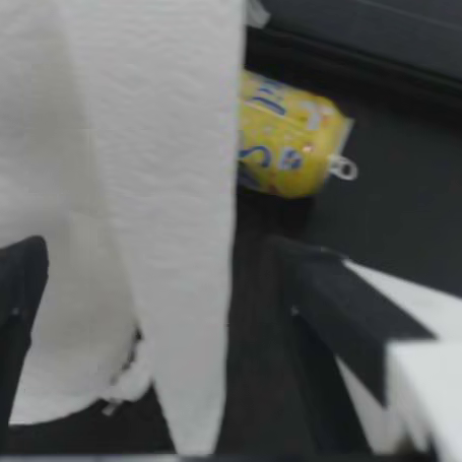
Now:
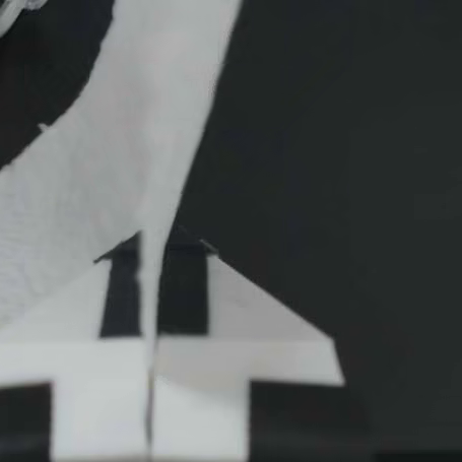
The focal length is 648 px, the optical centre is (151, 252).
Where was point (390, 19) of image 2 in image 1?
out of view
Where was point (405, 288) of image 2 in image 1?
out of view
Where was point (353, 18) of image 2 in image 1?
out of view
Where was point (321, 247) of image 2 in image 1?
out of view
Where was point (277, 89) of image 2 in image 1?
out of view
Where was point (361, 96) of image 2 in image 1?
out of view
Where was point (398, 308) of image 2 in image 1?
out of view
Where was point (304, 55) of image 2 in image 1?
out of view
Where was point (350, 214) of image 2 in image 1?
out of view
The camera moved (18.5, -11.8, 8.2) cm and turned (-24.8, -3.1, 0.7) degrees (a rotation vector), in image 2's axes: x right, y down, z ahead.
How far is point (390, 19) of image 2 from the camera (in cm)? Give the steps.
Same point in image 1: out of view, so can't triangulate
Depth ≈ 28.9 cm
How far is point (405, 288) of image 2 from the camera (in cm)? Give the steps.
Same point in image 1: out of view, so can't triangulate
Depth ≈ 24.5 cm
